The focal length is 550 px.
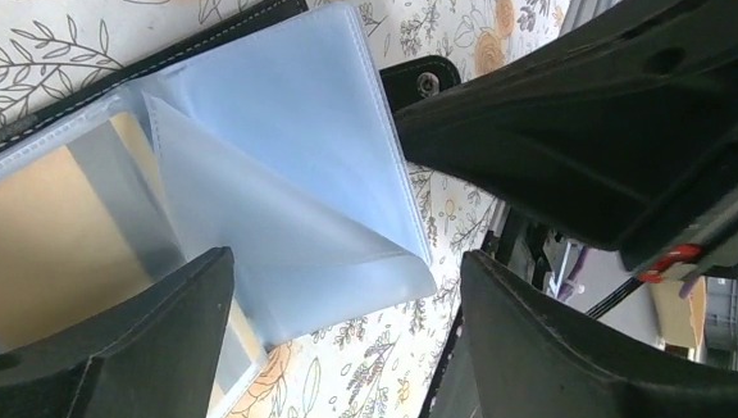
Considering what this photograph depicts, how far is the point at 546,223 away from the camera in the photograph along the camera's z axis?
18.1 cm

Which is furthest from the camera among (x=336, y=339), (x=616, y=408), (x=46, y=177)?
(x=336, y=339)

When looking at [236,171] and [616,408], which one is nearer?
[616,408]

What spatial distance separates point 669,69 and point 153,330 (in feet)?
0.438

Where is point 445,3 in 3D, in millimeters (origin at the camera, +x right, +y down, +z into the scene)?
(40, -107, 283)

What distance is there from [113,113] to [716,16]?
0.151m

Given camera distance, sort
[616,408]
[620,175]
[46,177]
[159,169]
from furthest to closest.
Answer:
[620,175], [159,169], [46,177], [616,408]

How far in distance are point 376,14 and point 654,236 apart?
0.143m

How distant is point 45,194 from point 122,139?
0.023 meters

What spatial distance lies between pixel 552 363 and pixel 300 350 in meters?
0.139

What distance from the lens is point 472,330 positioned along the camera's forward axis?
133 millimetres

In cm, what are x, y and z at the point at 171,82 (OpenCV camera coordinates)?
(-5.2, -3.3, 14.2)

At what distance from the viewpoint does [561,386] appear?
79 millimetres

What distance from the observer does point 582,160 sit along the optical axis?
165 millimetres

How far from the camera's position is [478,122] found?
0.163m

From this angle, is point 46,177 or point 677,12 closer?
point 46,177

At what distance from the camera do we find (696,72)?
13.4 centimetres

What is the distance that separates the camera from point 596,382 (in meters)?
0.068

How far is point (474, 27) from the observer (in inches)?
12.23

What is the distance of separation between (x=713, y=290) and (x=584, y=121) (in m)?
4.113

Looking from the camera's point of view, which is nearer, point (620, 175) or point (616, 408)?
point (616, 408)

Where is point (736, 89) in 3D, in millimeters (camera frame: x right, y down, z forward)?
(92, -30, 138)

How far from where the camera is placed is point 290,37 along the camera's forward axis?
143 millimetres
